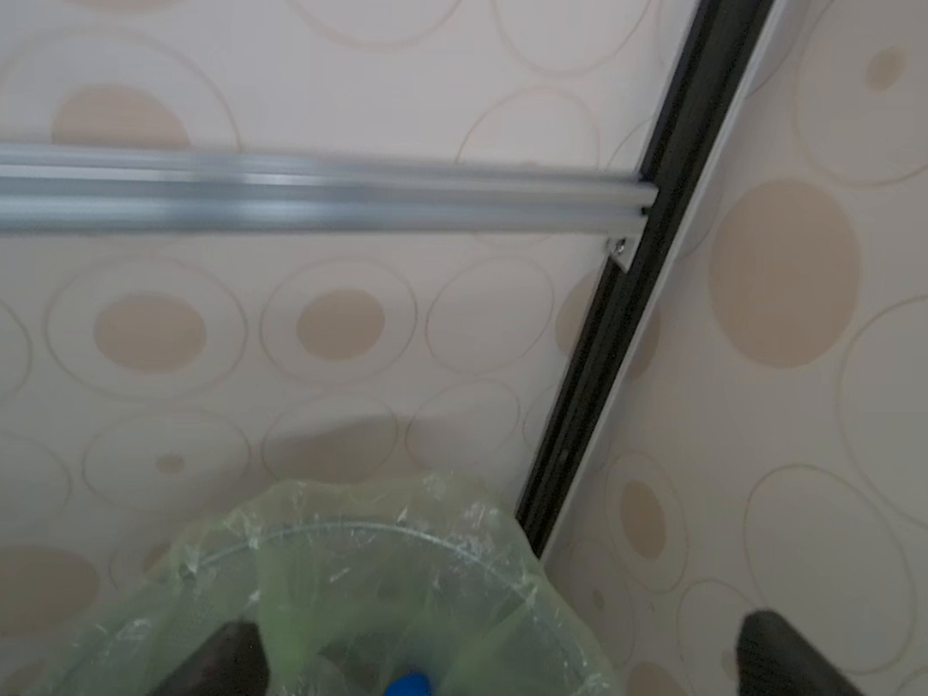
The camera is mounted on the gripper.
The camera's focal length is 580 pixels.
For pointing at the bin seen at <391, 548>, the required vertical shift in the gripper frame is down.
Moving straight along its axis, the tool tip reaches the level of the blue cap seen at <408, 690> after 16 centimetres.
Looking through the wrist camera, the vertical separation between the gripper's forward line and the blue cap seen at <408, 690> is 27 centimetres down.
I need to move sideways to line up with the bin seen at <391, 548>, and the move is 6 centimetres left.
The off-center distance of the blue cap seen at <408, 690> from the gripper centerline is 6 centimetres left.
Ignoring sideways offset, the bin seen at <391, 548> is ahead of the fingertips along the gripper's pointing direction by 18 centimetres.
